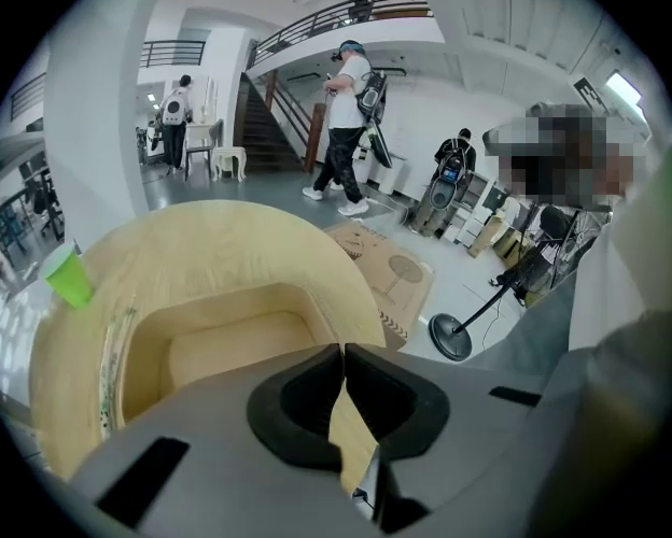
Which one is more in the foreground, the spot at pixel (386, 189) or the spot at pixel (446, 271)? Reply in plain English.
The spot at pixel (446, 271) is nearer.

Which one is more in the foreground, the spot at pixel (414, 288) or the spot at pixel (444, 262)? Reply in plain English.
The spot at pixel (414, 288) is nearer.

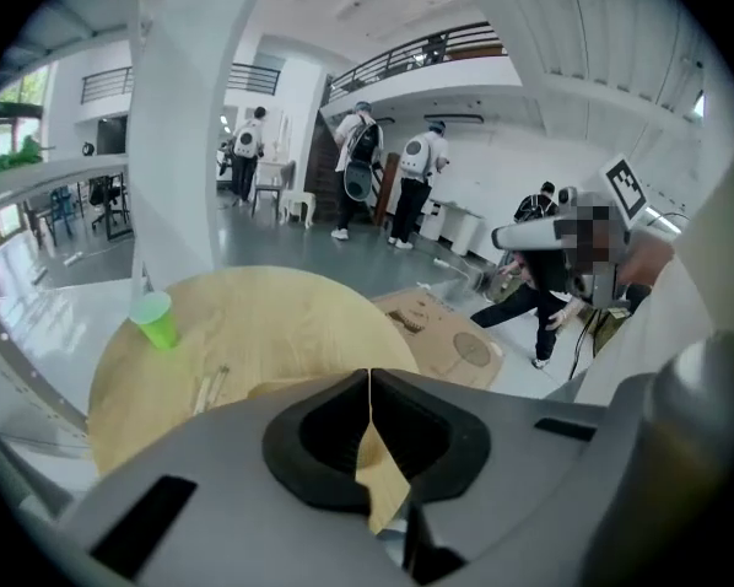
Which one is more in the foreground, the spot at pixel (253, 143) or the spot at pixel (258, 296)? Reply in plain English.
The spot at pixel (258, 296) is nearer.

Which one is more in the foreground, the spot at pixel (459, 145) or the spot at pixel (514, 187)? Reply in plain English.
The spot at pixel (514, 187) is nearer.

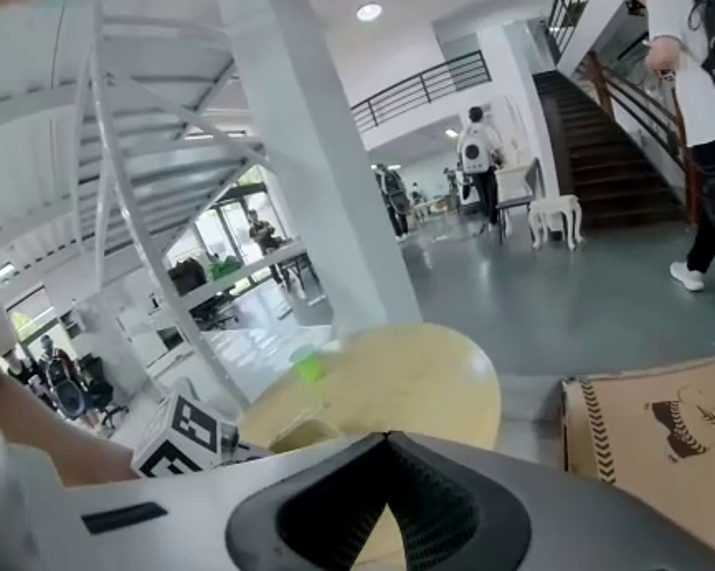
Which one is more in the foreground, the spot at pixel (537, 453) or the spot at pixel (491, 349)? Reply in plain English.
The spot at pixel (537, 453) is nearer.

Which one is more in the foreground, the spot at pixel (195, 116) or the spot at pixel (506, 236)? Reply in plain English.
The spot at pixel (195, 116) is nearer.

